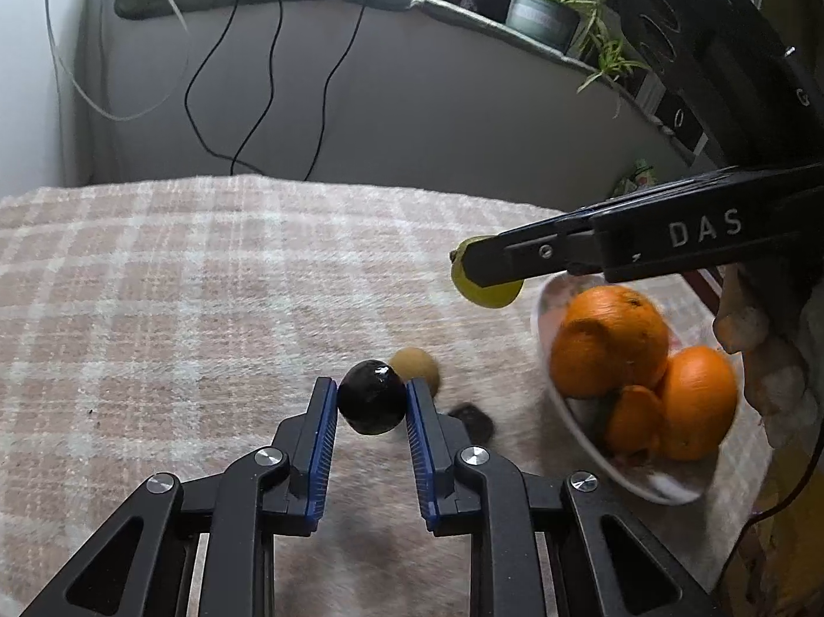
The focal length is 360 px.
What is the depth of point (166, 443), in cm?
12.1
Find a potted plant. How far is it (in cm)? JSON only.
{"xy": [546, 6], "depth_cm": 46.6}
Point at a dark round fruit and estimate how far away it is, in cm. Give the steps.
Pixel: (373, 398)
Endpoints: (349, 370), (395, 425)
Apparent span = √((395 − 349)² + (425 − 370)²) = 72 px
Actual span ≈ 2.4 cm
Depth = focal length × actual span ÷ apparent span = 360 × 2.4 ÷ 72 = 12.0 cm
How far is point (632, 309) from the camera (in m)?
0.163
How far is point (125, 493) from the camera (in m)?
0.100
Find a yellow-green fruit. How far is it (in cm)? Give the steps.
Pixel: (409, 361)
Endpoints: (394, 354), (440, 379)
Apparent span = √((440 − 394)² + (379 − 354)²) = 52 px
Actual span ≈ 2.4 cm
Depth = focal length × actual span ÷ apparent span = 360 × 2.4 ÷ 52 = 16.6 cm
